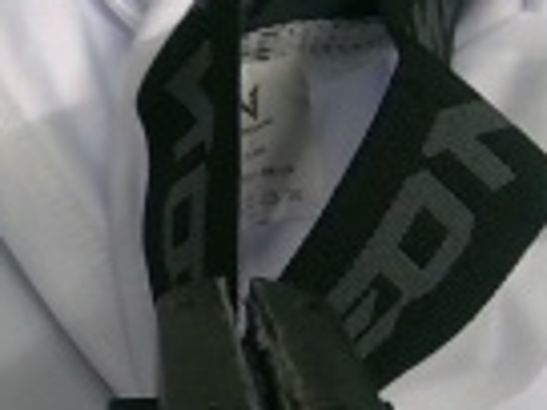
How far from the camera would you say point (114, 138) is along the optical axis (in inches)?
7.02

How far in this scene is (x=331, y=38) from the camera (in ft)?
0.60

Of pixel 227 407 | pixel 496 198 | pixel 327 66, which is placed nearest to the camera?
pixel 227 407

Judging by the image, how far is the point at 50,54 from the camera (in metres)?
0.19

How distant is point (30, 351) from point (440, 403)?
7.8cm

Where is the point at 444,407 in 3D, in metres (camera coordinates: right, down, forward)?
(0.032, 0.039, 0.169)

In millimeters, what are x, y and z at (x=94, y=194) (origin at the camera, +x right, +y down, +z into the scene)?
(-36, -2, 173)

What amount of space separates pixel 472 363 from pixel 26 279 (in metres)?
0.09

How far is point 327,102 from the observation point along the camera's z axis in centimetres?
18.1

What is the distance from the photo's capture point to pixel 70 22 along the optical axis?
0.20m

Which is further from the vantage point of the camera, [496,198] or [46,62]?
[46,62]

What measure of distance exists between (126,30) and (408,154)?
0.11 m

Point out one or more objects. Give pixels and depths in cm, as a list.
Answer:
- waistband (432, 194): 11.3 cm

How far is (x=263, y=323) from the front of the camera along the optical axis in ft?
0.31

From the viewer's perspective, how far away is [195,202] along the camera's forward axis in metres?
0.12

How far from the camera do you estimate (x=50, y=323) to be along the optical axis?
0.16 meters

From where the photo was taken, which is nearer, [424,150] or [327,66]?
[424,150]

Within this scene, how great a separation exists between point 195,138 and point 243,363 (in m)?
0.04
